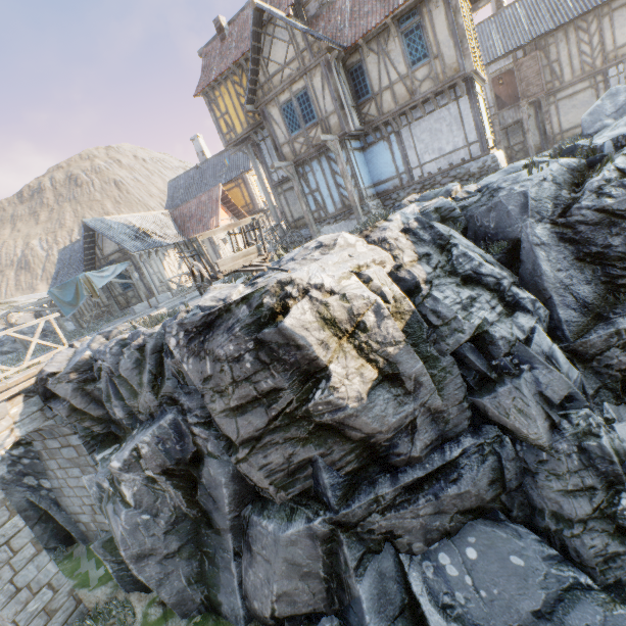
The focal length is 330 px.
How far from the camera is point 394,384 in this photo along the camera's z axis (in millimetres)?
6397

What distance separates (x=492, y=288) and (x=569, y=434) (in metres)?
3.12

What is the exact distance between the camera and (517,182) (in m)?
8.39

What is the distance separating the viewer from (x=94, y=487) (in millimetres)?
9916

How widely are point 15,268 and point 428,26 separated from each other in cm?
9546

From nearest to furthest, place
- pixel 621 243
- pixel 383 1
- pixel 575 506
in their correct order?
pixel 575 506 → pixel 621 243 → pixel 383 1

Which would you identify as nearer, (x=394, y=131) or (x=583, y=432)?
(x=583, y=432)

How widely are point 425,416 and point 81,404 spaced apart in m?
8.23

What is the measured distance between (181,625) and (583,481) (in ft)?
30.4

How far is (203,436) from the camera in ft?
22.4

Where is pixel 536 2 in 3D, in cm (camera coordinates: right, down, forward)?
(1291, -1795, 1877)

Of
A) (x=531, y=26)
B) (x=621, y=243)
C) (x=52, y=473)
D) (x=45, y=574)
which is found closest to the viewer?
(x=621, y=243)

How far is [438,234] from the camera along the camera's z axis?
299 inches

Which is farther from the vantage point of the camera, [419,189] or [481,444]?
[419,189]

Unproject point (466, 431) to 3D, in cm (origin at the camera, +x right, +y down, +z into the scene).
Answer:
(317, 245, 683)

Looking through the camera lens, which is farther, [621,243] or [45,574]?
[45,574]

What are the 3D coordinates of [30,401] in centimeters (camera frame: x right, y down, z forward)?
(-745, 233, 857)

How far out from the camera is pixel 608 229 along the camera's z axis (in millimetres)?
7612

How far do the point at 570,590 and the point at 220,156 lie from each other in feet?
108

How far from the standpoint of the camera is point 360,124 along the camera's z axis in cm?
1440

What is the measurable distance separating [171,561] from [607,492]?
9173mm

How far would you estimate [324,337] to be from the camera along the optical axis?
5.91 m

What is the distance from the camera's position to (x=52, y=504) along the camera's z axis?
11.1 m
